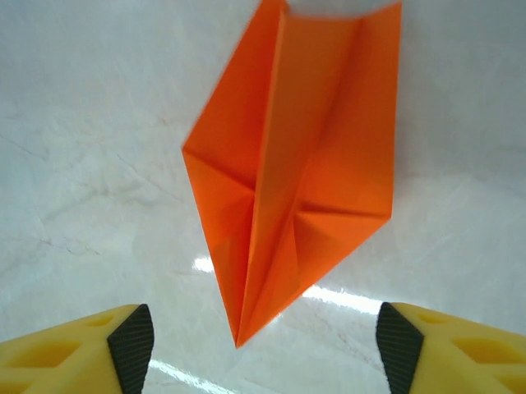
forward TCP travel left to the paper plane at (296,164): 8.2 centimeters
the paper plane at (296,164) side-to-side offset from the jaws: 1.6 centimeters to the right
